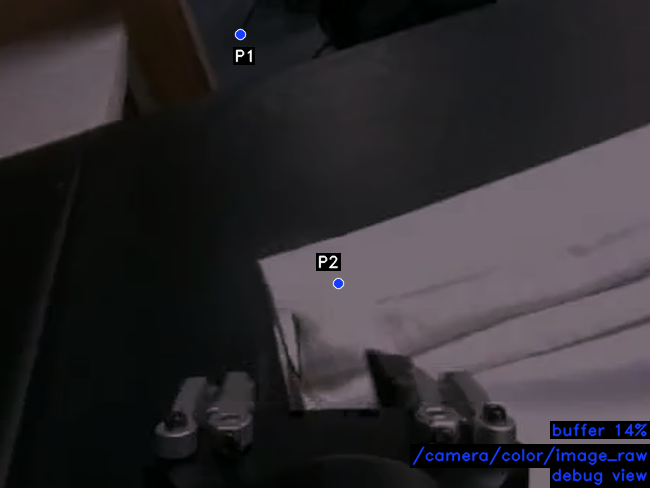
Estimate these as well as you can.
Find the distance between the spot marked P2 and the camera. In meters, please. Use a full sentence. The distance between the camera and the spot marked P2 comes out to 0.321 m.
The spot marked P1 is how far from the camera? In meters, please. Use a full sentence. From the look of it, the spot marked P1 is 3.160 m from the camera.
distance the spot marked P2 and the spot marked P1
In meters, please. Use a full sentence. A string stretched from the spot marked P2 to the spot marked P1 would measure 3.216 m.
